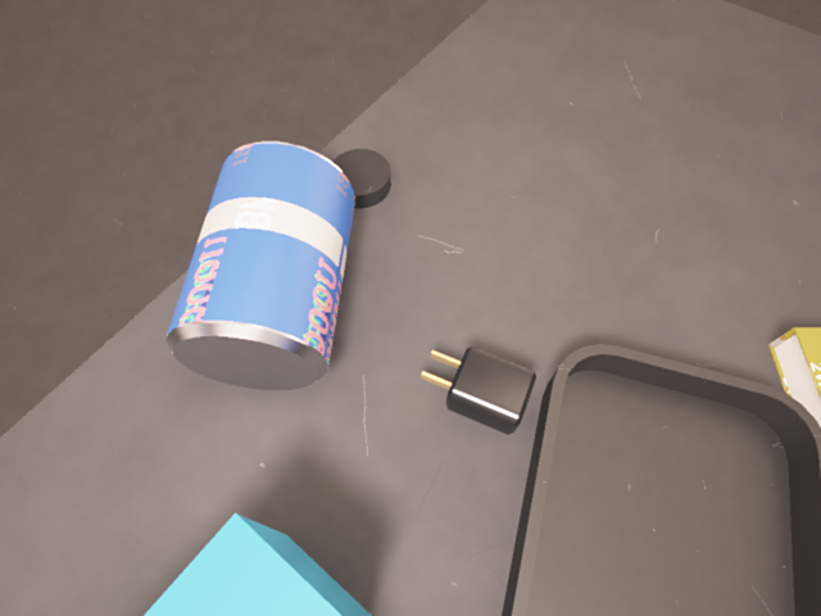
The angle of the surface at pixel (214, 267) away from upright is 71 degrees.
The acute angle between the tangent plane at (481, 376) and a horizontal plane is 0 degrees.
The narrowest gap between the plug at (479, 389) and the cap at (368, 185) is 11.4cm.
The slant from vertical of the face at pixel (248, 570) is 90 degrees.
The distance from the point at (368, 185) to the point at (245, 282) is 13.2cm.
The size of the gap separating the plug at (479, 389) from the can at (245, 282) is 4.7cm.
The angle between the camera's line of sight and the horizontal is 62 degrees.
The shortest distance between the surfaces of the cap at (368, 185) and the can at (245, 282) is 1.7cm.
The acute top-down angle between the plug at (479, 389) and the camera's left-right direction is 24 degrees.
